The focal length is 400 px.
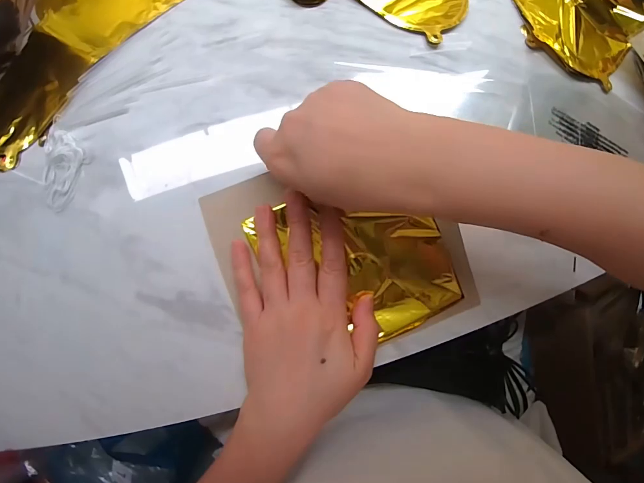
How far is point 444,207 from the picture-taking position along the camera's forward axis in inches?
7.63

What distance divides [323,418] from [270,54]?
30.7cm

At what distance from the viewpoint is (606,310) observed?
2.114ft

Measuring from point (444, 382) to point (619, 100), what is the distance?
393mm

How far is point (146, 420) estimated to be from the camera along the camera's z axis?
298 mm

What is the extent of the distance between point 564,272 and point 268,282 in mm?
272

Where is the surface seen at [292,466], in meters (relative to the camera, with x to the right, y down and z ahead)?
(-0.028, 0.169, 0.268)

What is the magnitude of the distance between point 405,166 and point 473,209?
0.041m

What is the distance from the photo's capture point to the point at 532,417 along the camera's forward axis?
1.558 ft

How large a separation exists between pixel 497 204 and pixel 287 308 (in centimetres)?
16.9

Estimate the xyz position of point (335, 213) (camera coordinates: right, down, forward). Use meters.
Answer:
(0.011, -0.022, 0.315)

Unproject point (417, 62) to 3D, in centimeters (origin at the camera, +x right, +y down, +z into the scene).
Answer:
(8.5, -16.9, 33.9)

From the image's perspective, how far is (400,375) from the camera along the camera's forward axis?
1.383ft

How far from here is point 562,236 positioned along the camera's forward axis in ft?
0.588

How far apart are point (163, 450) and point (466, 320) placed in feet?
2.128

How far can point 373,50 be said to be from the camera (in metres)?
0.337

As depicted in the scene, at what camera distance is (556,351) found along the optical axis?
68.4cm

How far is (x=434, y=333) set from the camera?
31.9 cm
